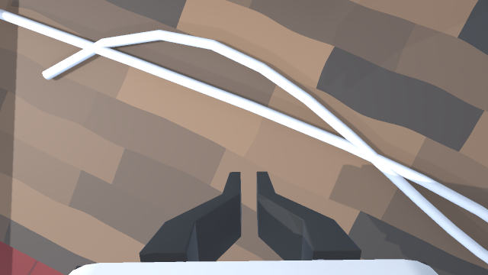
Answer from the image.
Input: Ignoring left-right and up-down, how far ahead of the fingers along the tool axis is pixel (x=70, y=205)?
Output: around 5 centimetres
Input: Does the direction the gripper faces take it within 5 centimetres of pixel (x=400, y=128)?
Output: no
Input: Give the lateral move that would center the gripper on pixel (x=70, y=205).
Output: left 10 centimetres
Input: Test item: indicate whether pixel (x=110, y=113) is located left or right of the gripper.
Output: left
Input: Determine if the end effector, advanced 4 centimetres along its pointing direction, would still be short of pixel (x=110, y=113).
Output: yes
